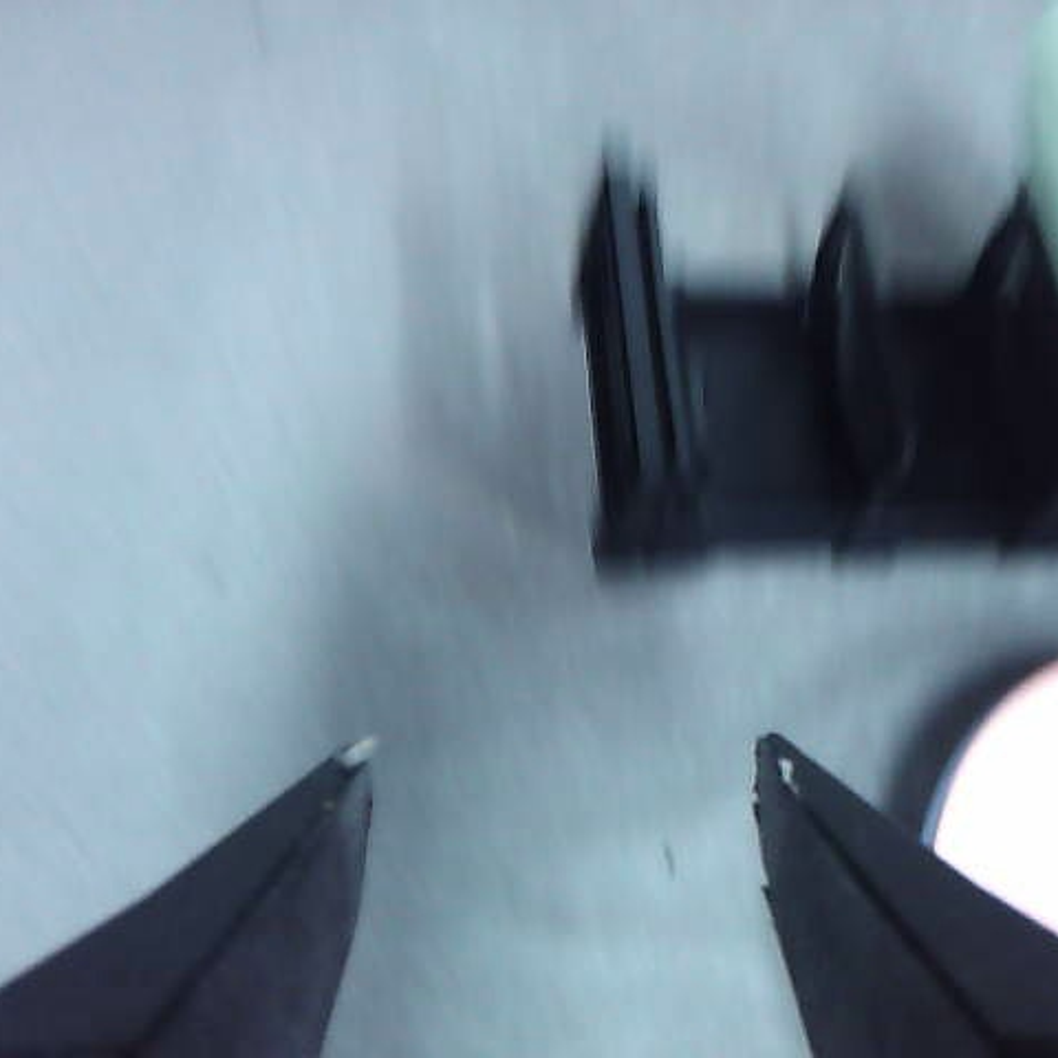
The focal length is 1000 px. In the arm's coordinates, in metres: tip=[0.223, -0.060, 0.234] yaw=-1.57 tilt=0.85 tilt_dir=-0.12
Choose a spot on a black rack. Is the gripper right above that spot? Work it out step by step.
Black rack: pixel (821, 413)
Where the gripper would land: (477, 950)
Gap right in the picture ≈ 0.130 m
Gap up in the picture ≈ 0.201 m
Picture right, in the arm's axes = (cos(yaw), sin(yaw)) = (cos(-1.57), sin(-1.57)) = (0.001, -1.000)
Picture up, in the arm's axes = (-sin(yaw), cos(yaw)) = (1.000, 0.001)
Move = gap right × picture right + gap up × picture up = 0.130 × (0.001, -1.000) + 0.201 × (1.000, 0.001) = (0.201, -0.130) m
New position = tip + move = (0.223, -0.060) + (0.201, -0.130) = (0.424, -0.190) m
Distance to move = √(0.201² + (-0.130)²) = 0.239 m
Lined up (within 0.02 m)? 0.239 ≥ 0.02, so no
